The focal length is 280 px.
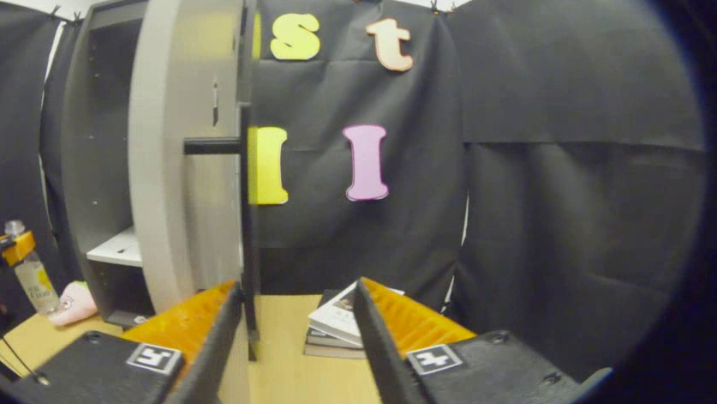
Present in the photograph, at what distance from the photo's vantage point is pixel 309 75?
0.878 metres

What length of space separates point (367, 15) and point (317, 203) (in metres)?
0.858

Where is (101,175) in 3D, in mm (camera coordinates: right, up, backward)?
(-479, 59, -368)

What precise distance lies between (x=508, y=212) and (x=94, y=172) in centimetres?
123.3

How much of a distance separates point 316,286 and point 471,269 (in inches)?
26.12

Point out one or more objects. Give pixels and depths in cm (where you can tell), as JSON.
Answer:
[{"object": "cabinet door", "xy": [174, 147]}, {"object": "desk", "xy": [294, 396], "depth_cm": 46.2}]

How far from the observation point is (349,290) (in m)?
0.816

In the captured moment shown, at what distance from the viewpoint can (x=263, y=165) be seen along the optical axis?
869mm

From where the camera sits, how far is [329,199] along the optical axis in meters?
0.976

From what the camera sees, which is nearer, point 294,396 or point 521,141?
point 294,396

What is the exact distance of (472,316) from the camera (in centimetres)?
110.3

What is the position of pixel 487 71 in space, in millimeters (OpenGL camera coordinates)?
(529, 539, -894)

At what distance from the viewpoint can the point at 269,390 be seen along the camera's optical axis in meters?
0.465

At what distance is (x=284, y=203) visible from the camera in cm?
93.2

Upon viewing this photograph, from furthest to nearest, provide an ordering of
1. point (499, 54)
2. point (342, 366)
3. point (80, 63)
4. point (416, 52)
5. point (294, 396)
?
point (416, 52), point (499, 54), point (342, 366), point (294, 396), point (80, 63)

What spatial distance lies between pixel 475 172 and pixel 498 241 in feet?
1.041

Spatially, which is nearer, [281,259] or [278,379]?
[278,379]

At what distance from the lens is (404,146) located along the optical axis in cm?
101.7
